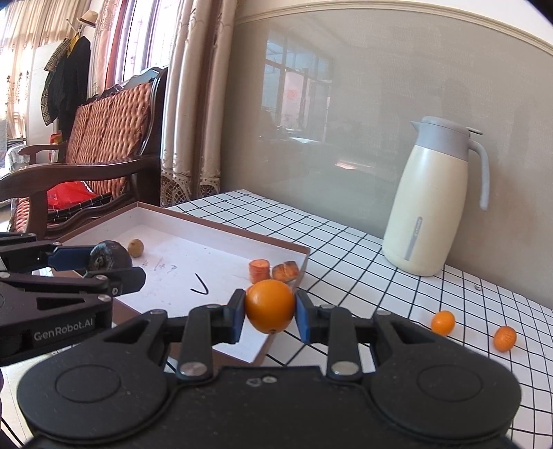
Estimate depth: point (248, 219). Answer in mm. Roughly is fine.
It's about 547 millimetres away.
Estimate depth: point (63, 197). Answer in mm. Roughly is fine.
It's about 773 millimetres away.
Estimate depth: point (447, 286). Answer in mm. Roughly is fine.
It's about 375 millimetres away.
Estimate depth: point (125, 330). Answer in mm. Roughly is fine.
It's about 72 millimetres away.
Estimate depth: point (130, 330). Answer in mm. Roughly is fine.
It's about 74 millimetres away.
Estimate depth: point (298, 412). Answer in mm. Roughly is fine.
It's about 44 millimetres away.
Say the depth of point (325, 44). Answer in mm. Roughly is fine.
It's about 494 millimetres away.
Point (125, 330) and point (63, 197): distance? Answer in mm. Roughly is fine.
It comes to 1060 millimetres.
